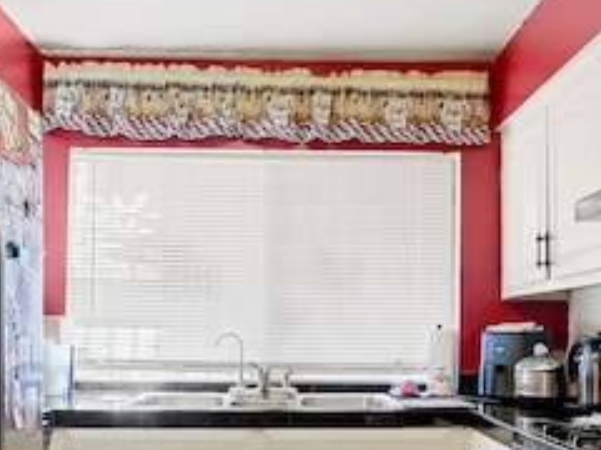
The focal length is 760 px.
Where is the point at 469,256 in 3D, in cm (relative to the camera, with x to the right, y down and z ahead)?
(79, 16, 359)

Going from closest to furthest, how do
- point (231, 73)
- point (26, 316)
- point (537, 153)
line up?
point (26, 316), point (537, 153), point (231, 73)

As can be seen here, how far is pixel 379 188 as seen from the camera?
3.67 m

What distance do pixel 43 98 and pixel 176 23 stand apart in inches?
29.8

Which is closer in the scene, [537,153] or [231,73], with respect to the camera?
[537,153]

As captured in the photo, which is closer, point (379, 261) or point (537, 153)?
point (537, 153)

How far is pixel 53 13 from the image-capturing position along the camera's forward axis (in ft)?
10.6

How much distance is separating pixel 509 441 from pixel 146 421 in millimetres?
1288

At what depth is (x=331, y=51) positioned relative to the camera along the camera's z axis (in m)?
3.62

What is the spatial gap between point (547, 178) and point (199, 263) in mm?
1580

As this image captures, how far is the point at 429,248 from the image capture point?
3.64m

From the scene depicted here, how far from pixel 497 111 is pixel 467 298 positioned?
0.87 m

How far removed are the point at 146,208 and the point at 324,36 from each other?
43.7 inches

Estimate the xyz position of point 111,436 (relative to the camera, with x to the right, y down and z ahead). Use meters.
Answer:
(-0.70, 0.79, 2.71)

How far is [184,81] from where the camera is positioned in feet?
11.7

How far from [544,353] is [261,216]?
143 centimetres

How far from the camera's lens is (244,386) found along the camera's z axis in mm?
3406

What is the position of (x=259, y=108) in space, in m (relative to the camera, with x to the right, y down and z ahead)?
(-0.19, -0.51, 3.56)

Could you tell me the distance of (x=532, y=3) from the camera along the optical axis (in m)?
3.17

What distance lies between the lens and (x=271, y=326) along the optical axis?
3.53m

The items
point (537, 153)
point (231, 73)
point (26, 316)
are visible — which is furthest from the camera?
point (231, 73)

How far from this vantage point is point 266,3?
10.3 feet
